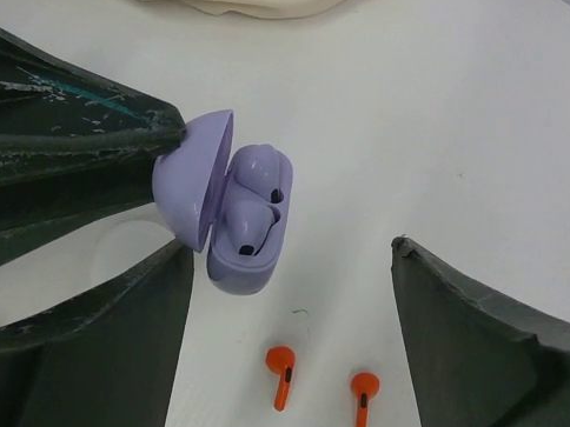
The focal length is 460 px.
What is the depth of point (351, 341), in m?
0.270
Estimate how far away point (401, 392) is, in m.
0.265
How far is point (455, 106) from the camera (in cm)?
35.9
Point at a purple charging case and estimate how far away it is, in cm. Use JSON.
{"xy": [194, 186], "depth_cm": 11.6}
